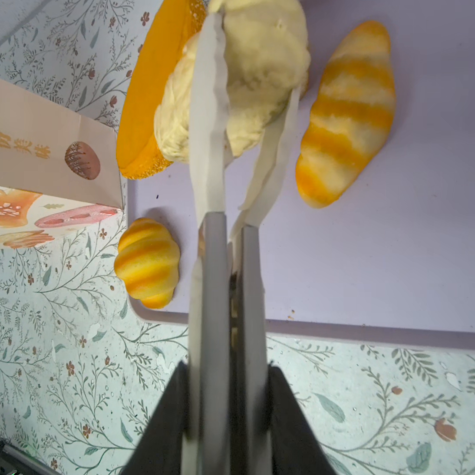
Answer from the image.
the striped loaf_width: 5.7 cm
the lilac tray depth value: 19.2 cm
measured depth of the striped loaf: 20.3 cm
